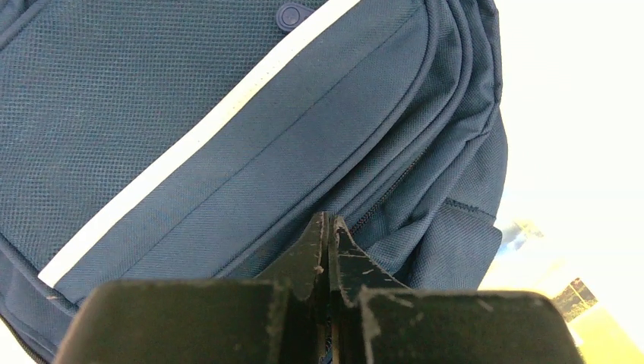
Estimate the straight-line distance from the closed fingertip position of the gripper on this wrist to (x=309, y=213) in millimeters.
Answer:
10

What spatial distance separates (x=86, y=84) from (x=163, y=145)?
0.151 ft

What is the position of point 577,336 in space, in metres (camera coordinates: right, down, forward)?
(0.140, 0.087, 0.182)

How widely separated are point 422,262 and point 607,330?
0.131 meters

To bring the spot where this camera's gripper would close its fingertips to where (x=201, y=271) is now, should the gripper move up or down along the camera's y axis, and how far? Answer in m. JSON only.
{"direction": "down", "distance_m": 0.022}

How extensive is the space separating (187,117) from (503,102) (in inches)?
7.05

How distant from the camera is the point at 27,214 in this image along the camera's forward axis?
15.3 centimetres

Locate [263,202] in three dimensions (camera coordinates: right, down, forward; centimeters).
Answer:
(-2.8, 0.9, 14.7)

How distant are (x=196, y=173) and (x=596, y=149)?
0.728 feet

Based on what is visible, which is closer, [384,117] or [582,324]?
[384,117]

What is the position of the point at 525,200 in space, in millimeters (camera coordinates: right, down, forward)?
(117, 11, 193)

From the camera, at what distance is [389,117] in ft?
0.470

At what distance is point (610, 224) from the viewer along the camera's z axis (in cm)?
18.7

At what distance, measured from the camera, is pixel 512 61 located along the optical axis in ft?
0.655

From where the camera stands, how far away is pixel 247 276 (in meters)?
0.151

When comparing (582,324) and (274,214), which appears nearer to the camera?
(274,214)

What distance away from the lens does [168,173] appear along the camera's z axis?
0.149m

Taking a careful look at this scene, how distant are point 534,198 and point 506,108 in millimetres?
56

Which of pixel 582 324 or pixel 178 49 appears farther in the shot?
pixel 582 324

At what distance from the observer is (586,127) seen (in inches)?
7.55

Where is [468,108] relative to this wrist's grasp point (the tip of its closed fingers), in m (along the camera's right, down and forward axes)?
(0.067, -0.054, 0.005)

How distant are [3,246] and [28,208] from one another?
0.022 m

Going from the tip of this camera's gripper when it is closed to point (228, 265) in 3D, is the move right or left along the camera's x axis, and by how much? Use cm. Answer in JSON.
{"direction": "left", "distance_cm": 4.5}

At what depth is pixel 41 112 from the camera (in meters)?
0.151

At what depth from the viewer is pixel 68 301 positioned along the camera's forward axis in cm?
15.8
